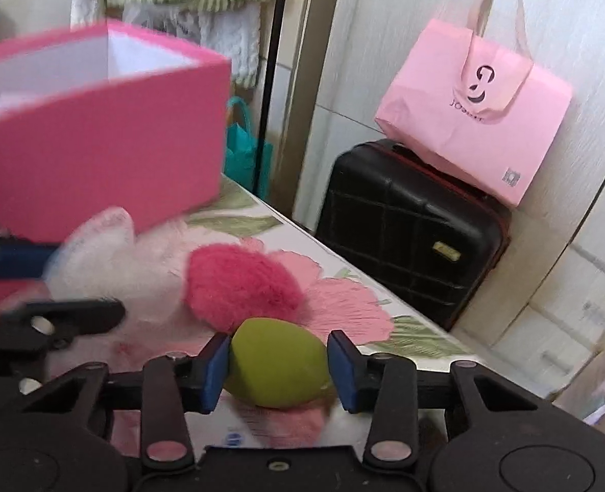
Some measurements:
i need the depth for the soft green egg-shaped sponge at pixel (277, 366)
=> 13.4 cm
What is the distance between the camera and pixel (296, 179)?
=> 124.4 cm
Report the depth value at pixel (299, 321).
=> 21.8 cm
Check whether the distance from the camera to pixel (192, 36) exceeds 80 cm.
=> yes
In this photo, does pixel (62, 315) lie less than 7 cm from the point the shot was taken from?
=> no
